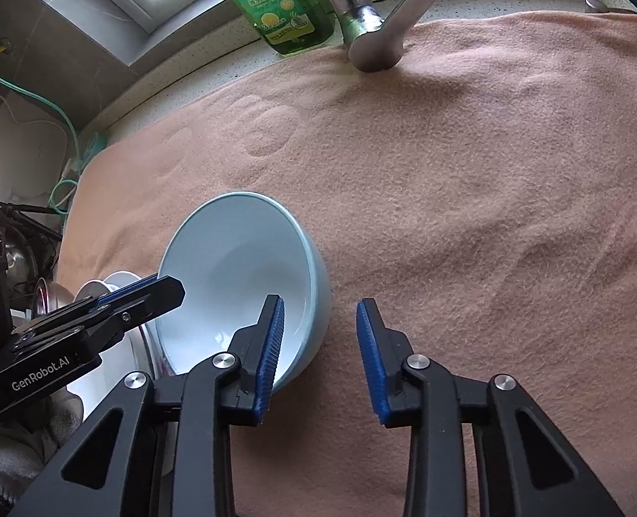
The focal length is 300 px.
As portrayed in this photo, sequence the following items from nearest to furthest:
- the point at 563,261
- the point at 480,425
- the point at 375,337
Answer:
the point at 480,425 → the point at 375,337 → the point at 563,261

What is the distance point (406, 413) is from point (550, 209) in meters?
0.137

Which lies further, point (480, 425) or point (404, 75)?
point (404, 75)

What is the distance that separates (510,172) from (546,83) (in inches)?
3.32

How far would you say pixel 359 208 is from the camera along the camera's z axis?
17.6cm

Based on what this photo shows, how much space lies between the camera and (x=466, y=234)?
0.146 metres

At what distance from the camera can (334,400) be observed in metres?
0.158

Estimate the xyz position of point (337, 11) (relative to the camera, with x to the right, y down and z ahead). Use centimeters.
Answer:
(1.6, -20.2, 18.1)

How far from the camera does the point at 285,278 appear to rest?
16.5 cm

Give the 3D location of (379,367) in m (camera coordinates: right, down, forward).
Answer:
(0.017, 0.032, 0.080)

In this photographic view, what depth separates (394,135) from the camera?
0.582 ft

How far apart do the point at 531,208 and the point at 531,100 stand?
79 millimetres

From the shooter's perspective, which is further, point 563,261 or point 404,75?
point 404,75

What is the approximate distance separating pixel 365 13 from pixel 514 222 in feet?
0.611

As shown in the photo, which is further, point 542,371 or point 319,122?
point 319,122

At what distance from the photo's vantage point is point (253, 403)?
0.069 metres

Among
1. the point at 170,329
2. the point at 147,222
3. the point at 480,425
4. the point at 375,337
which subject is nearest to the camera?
the point at 480,425

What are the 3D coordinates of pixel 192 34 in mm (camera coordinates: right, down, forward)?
(-194, -335, 324)

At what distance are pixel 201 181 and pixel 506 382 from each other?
0.843 ft

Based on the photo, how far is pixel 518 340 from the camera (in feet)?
0.404

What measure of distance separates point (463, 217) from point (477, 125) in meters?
0.063

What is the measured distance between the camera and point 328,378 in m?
0.162

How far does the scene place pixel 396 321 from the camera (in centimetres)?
15.4
